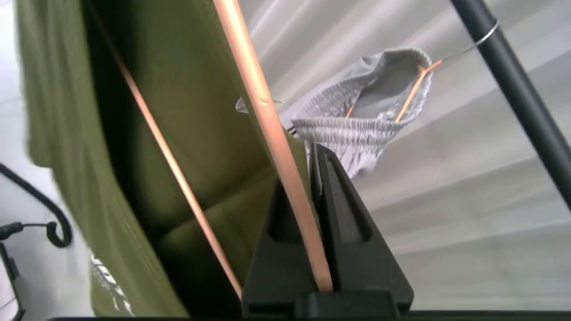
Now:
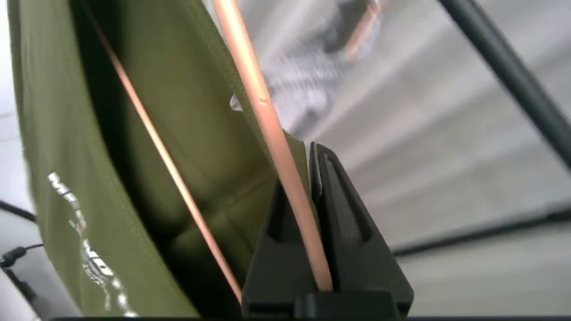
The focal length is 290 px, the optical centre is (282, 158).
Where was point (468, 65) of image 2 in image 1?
[498, 138]
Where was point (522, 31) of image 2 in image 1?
[558, 117]
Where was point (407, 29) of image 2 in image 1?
[441, 91]
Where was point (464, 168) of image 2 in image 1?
[476, 239]
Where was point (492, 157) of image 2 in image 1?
[508, 235]
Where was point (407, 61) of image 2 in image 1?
[436, 121]
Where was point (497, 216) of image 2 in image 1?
[504, 297]
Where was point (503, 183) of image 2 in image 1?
[516, 264]
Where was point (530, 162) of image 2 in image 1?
[548, 249]
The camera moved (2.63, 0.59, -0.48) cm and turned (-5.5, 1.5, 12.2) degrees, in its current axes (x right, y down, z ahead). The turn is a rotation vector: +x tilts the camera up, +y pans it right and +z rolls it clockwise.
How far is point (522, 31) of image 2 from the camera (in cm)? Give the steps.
Match in image 1: (558, 117)
Lens distortion: too large to triangulate
Estimated depth ≈ 70.7 cm
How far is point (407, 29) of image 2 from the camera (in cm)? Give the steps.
Match in image 1: (441, 91)
Lens distortion: small
With the camera's turn undone = (441, 91) rotated by (5.5, -1.5, -12.2) degrees = (415, 30)
Shift in x = 415 - 407 = 8 px, too small to triangulate
Estimated depth ≈ 87.4 cm
